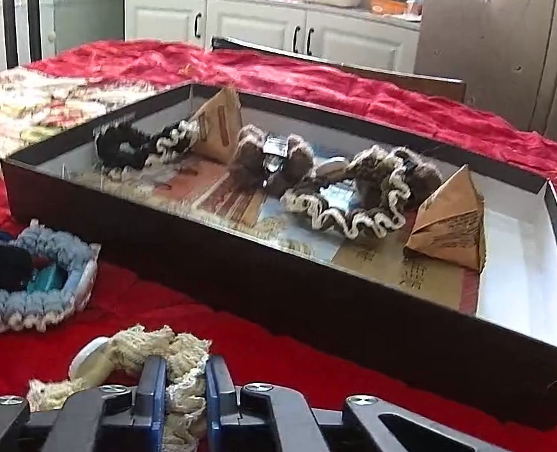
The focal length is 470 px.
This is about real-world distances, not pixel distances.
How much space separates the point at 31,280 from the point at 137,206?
0.063 meters

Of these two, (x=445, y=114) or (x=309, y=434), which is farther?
(x=445, y=114)

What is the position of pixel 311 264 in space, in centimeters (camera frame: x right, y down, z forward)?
(1.3, 1.5, 18.7)

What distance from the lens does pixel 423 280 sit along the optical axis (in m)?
0.250

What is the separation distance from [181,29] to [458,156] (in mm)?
1898

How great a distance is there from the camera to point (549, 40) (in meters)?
1.156

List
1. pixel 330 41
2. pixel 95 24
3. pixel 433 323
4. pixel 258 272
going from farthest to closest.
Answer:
1. pixel 95 24
2. pixel 330 41
3. pixel 258 272
4. pixel 433 323

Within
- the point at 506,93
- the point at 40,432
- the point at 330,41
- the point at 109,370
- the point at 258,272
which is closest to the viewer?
the point at 40,432

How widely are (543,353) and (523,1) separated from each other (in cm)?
135.3

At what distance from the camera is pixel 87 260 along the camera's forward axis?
213 millimetres

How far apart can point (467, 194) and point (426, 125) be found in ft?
0.903

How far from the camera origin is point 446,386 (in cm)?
18.4

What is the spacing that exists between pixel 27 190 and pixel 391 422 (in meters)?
0.232

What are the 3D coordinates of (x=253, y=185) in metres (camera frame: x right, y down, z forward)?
(-0.016, -0.027, 0.314)

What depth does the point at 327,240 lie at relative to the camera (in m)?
0.271

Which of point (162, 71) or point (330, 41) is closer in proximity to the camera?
point (162, 71)

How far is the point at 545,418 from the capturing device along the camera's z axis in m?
0.169

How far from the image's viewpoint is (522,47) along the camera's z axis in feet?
3.941

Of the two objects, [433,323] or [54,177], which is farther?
[54,177]

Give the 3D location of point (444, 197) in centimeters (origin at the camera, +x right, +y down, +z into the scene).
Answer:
(9.3, -1.6, 25.5)

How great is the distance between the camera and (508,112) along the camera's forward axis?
4.264 ft

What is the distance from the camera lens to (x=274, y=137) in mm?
401

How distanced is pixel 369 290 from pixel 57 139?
0.220 m
